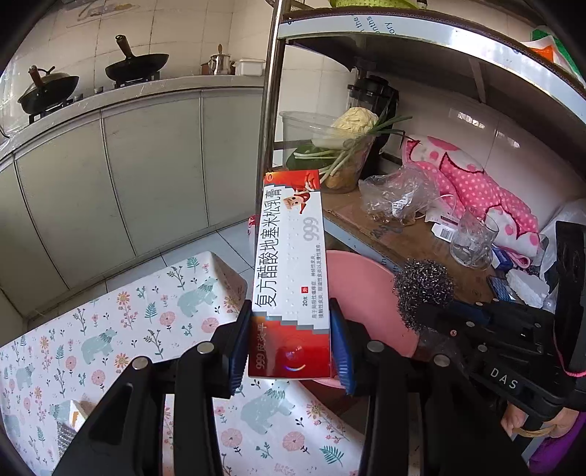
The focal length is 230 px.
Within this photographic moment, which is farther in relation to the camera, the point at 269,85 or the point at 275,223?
the point at 269,85

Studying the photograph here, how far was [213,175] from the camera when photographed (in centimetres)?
93.2

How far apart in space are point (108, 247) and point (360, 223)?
0.955m

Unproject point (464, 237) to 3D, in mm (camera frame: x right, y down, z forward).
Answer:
(303, -21, 309)

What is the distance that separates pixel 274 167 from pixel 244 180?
1.859 feet

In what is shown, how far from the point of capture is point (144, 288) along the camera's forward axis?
266mm

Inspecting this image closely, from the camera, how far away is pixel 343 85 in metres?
0.652

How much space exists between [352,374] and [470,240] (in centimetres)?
37.2

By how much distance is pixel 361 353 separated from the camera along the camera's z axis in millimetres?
75

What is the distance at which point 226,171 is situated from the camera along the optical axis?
96.7 centimetres

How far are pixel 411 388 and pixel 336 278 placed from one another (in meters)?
0.329

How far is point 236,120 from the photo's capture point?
0.840 m

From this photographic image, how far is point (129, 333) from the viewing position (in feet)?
0.724

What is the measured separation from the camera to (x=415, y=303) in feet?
0.515

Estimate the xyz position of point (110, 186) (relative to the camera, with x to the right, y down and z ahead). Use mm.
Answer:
(-673, -232, 618)

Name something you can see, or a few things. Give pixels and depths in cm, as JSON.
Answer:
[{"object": "bench", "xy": [147, 322], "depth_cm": 23.9}, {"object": "scourer", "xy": [425, 286], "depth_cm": 15.0}, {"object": "box", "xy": [289, 271], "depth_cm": 11.8}, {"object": "pink bin", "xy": [370, 293], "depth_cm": 38.4}]

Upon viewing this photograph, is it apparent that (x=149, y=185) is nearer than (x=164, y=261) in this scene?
Yes

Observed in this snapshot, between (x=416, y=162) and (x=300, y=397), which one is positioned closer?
(x=300, y=397)
